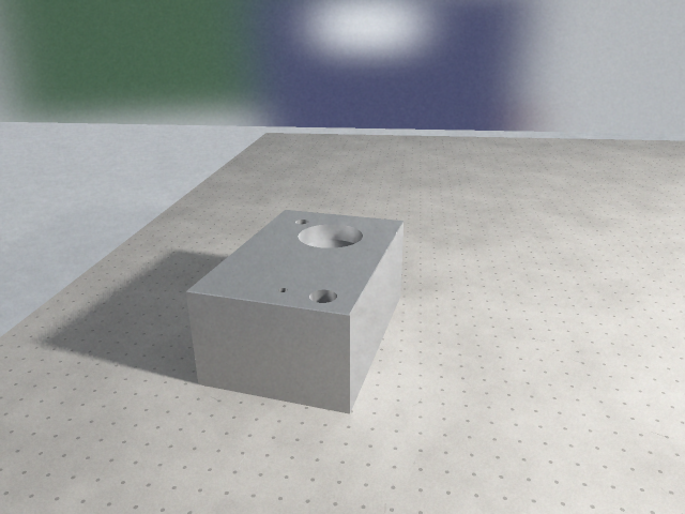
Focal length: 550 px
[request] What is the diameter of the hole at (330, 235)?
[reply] ~45 mm.
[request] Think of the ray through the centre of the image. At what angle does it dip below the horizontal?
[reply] ~24 deg.
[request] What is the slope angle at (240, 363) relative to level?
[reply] ~90 deg.
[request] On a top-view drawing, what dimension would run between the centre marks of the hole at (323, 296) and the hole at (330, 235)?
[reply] ~90 mm.
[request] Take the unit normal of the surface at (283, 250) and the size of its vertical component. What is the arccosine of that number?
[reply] ~0 deg.
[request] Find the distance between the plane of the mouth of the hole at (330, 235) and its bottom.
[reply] ~12 mm.
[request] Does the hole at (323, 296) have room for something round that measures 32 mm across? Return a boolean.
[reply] False
